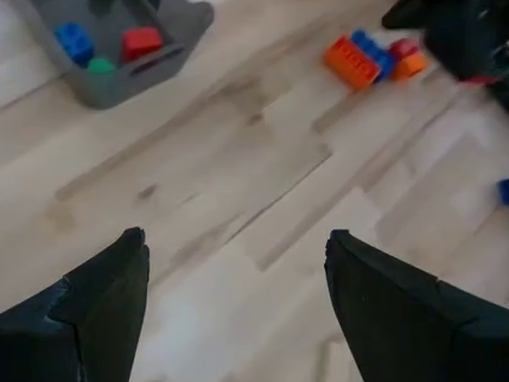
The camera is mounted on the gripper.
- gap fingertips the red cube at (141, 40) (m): 0.308
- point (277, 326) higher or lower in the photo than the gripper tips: lower
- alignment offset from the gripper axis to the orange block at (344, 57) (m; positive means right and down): [+0.156, -0.036]
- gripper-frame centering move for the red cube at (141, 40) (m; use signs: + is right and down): [-0.071, -0.055]
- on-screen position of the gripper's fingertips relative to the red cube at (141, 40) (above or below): below
